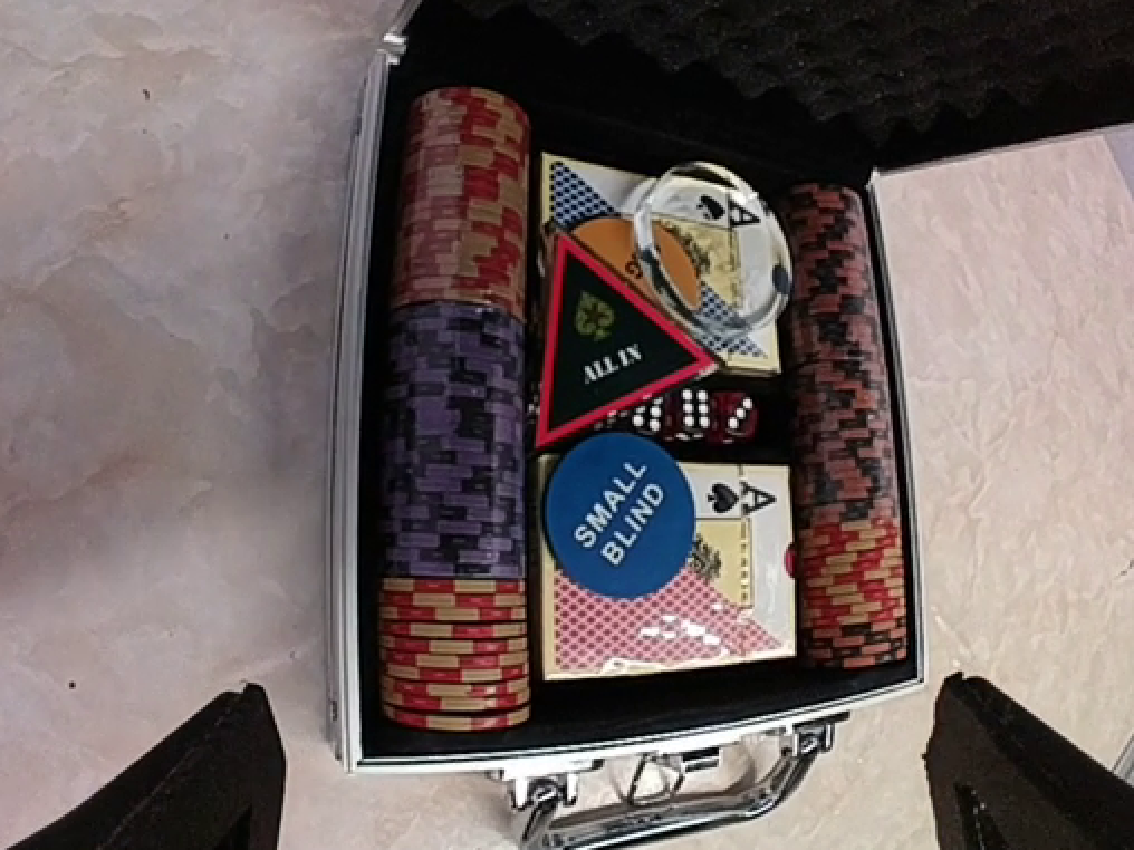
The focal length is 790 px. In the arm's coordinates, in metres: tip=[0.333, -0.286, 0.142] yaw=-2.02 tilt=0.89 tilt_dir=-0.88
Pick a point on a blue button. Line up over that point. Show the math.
Blue button: at (621, 498)
Where the gripper would land: (422, 682)
Offset right in the picture: about 0.062 m
Offset up in the picture: about 0.050 m
Picture right, in the arm's axes = (cos(yaw), sin(yaw)) = (cos(-2.02), sin(-2.02)) = (-0.434, -0.901)
Picture up, in the arm's axes = (-sin(yaw), cos(yaw)) = (0.901, -0.434)
Move = offset right * picture right + offset up * picture up = 0.062 * (-0.434, -0.901) + 0.050 * (0.901, -0.434) = (0.018, -0.078) m
Target = tip + move = (0.333, -0.286) + (0.018, -0.078) = (0.351, -0.364) m
Length of the move = sqrt(0.018^2 + (-0.078)^2) = 0.080 m
Lined up to begin with (within 0.02 m)? 0.080 >= 0.02, so no
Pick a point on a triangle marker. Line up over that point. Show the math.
Triangle marker: at (617, 349)
Where the gripper would land: (422, 682)
Offset right in the picture: about 0.056 m
Offset up in the picture: about 0.090 m
Picture right, in the arm's axes = (cos(yaw), sin(yaw)) = (cos(-2.02), sin(-2.02)) = (-0.434, -0.901)
Picture up, in the arm's axes = (-sin(yaw), cos(yaw)) = (0.901, -0.434)
Move = offset right * picture right + offset up * picture up = 0.056 * (-0.434, -0.901) + 0.090 * (0.901, -0.434) = (0.057, -0.090) m
Target = tip + move = (0.333, -0.286) + (0.057, -0.090) = (0.390, -0.376) m
Length of the move = sqrt(0.057^2 + (-0.090)^2) = 0.107 m
Lined up to begin with (within 0.02 m)? 0.107 >= 0.02, so no
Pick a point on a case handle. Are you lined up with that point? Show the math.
Case handle: at (646, 817)
Where the gripper would land: (422, 682)
Offset right in the picture: about 0.082 m
Offset up in the picture: about -0.052 m
Picture right, in the arm's axes = (cos(yaw), sin(yaw)) = (cos(-2.02), sin(-2.02)) = (-0.434, -0.901)
Picture up, in the arm's axes = (-sin(yaw), cos(yaw)) = (0.901, -0.434)
Move = offset right * picture right + offset up * picture up = 0.082 * (-0.434, -0.901) + (-0.052) * (0.901, -0.434) = (-0.082, -0.051) m
Target = tip + move = (0.333, -0.286) + (-0.082, -0.051) = (0.251, -0.337) m
Length of the move = sqrt((-0.082)^2 + (-0.051)^2) = 0.097 m
Lined up (within 0.02 m)? 0.097 >= 0.02, so no
